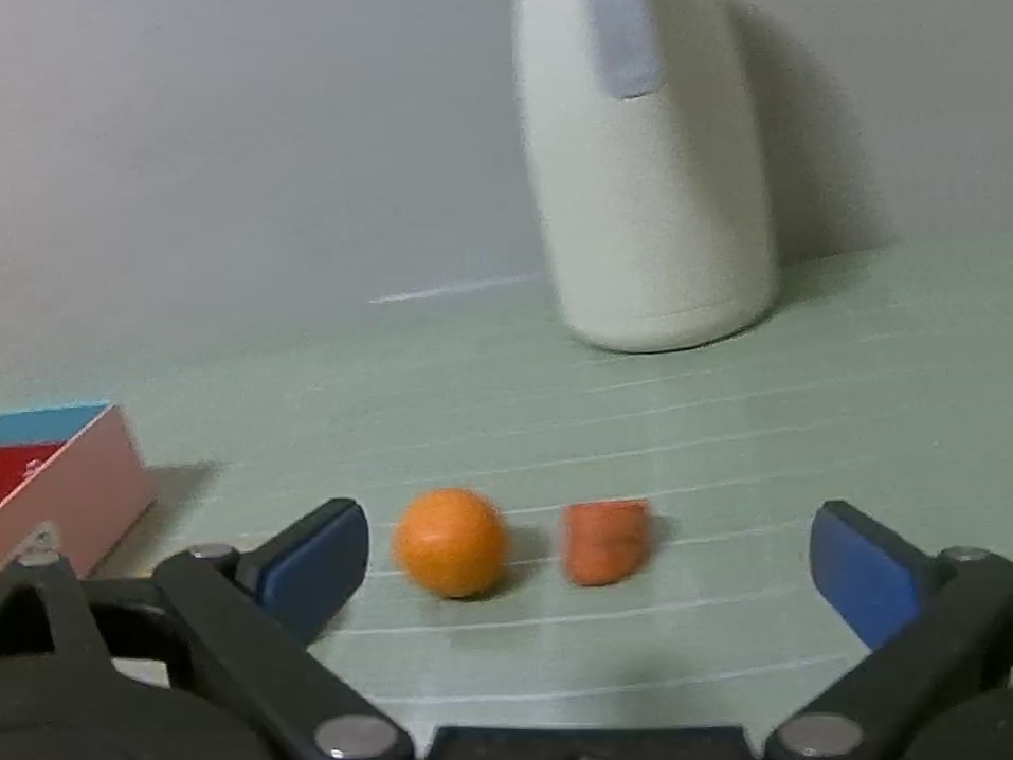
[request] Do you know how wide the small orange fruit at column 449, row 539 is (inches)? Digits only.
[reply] 1.5
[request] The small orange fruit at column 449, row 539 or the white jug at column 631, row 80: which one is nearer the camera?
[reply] small orange fruit
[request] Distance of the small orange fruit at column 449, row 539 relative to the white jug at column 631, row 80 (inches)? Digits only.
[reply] 7.9
